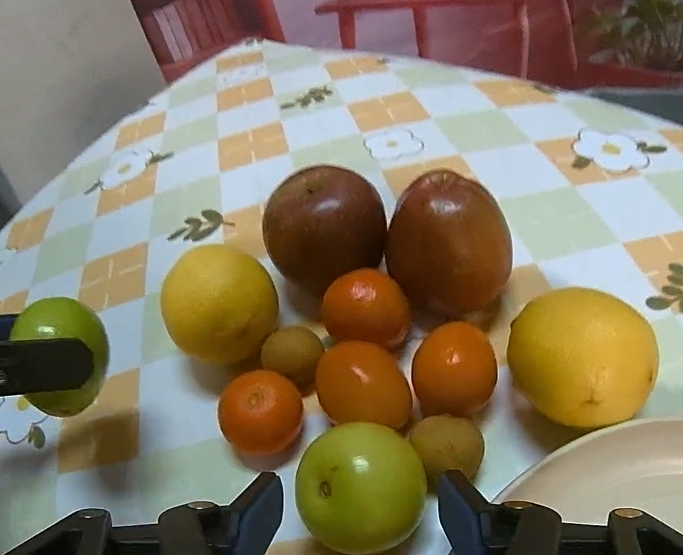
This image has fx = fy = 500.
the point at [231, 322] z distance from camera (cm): 21.9
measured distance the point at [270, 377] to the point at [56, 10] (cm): 115.5
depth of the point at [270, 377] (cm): 21.0
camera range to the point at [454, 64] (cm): 86.0
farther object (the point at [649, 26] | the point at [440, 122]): point at [649, 26]
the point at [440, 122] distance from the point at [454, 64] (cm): 57.7
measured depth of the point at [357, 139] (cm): 37.2
